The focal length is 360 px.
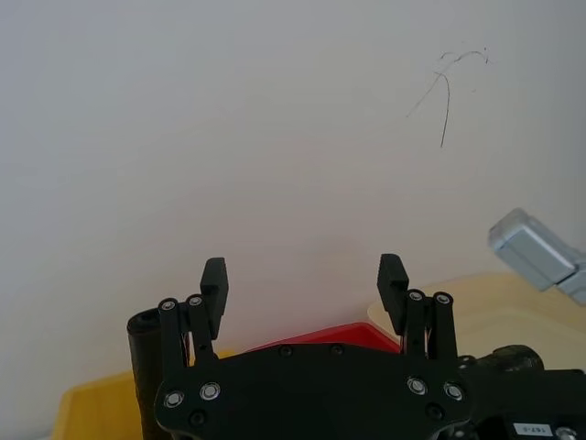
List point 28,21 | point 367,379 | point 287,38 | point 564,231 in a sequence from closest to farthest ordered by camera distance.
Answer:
point 367,379, point 28,21, point 287,38, point 564,231

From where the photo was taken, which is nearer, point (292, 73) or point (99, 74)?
point (99, 74)

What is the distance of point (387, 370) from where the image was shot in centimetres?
11.2

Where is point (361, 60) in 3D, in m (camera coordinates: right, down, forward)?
(0.085, -0.198, 0.444)

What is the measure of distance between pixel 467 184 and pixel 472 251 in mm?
125

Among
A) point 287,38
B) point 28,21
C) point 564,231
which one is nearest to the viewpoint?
point 28,21

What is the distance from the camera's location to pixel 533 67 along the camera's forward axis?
56.3 centimetres

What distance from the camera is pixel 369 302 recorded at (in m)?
0.553

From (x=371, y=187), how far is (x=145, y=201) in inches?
11.58

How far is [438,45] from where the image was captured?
482mm

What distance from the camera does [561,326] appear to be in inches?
22.22

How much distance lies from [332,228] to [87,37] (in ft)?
1.139

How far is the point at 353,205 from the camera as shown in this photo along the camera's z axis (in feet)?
1.642

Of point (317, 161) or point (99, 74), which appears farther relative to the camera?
point (317, 161)

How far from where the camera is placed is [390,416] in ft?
0.326

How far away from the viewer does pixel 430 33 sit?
0.473 meters

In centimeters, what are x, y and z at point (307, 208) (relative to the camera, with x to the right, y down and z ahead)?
(1.9, -1.6, 46.9)

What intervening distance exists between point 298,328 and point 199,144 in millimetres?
282

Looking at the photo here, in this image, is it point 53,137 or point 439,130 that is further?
point 439,130

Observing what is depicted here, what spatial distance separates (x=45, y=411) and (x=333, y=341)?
0.349 meters

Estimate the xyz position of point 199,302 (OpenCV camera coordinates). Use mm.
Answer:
(-40, 35, 153)

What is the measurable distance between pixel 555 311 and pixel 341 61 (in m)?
0.518

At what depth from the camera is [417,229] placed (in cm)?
56.4
